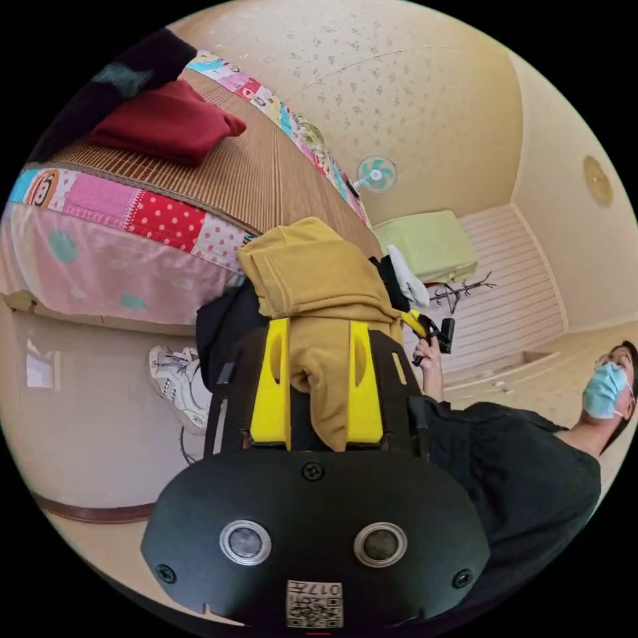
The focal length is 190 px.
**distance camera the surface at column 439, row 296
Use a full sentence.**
Relative to the camera, the surface at column 439, row 296 sits at a depth of 2.27m.

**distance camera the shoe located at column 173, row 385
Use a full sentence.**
Relative to the camera, the shoe located at column 173, row 385 sits at a depth of 0.40m.

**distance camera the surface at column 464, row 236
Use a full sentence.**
Relative to the camera, the surface at column 464, row 236 sits at a depth of 1.95m.

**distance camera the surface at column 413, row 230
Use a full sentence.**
Relative to the camera, the surface at column 413, row 230 sits at a depth of 2.20m.

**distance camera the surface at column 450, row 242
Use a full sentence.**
Relative to the camera, the surface at column 450, row 242 sits at a depth of 2.02m.

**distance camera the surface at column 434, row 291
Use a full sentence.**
Relative to the camera, the surface at column 434, row 291 sits at a depth of 2.36m.

